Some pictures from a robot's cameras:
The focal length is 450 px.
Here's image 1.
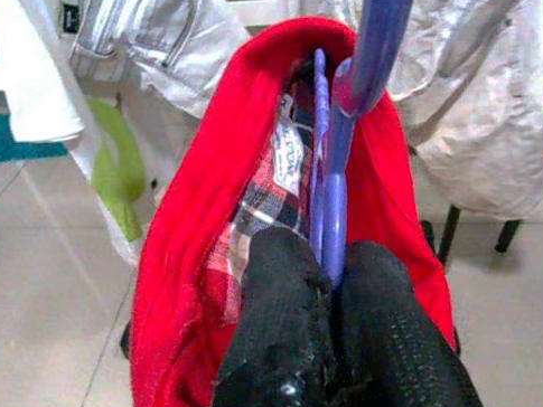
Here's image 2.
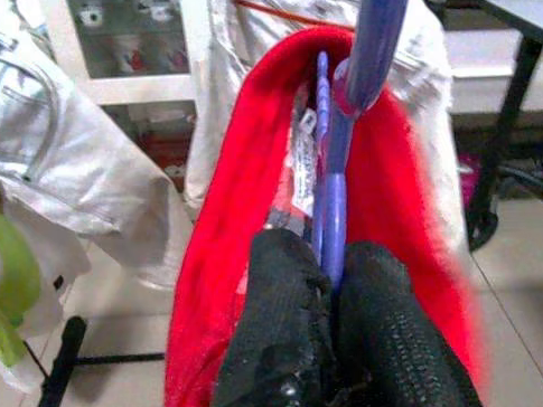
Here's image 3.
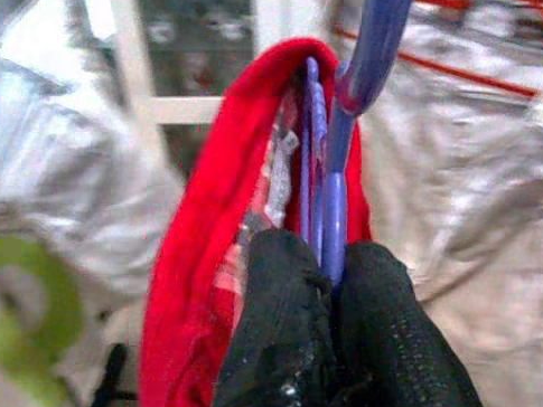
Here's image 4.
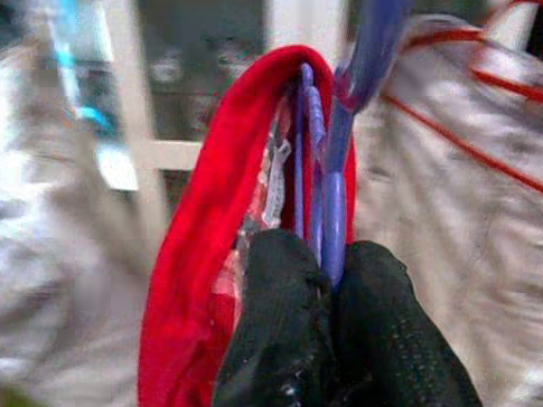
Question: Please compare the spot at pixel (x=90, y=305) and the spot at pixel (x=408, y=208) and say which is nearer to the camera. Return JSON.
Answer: {"result": "spot at pixel (x=90, y=305)"}

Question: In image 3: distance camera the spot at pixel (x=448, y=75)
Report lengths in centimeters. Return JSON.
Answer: {"result_cm": 40.3}

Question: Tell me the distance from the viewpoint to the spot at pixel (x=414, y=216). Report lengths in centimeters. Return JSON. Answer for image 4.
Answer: {"result_cm": 38.1}

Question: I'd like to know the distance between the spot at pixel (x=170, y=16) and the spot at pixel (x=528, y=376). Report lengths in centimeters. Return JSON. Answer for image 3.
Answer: {"result_cm": 86.2}

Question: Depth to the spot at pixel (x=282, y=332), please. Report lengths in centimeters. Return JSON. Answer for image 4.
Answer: {"result_cm": 6.2}

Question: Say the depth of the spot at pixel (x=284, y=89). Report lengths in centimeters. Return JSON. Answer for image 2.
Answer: {"result_cm": 17.5}

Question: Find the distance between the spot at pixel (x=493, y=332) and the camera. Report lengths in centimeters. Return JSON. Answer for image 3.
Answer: {"result_cm": 42.2}

